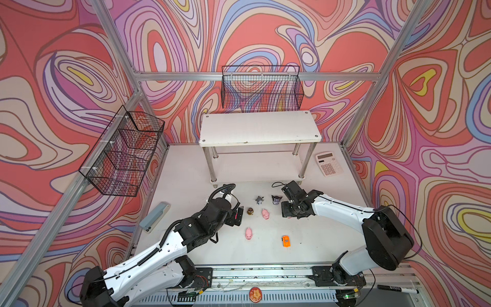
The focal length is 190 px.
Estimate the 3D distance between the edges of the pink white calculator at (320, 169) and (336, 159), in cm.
12.6
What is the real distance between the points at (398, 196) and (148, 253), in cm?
98.3
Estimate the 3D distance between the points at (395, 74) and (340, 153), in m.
0.491
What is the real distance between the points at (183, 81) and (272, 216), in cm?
81.0
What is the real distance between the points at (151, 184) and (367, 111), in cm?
129.7
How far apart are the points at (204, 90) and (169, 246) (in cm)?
78.3
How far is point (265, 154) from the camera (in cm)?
110.1
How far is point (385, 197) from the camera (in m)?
0.912
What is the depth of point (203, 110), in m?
1.084
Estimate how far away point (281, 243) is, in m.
0.841
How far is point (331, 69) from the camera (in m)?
0.919
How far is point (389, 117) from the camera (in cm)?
87.6
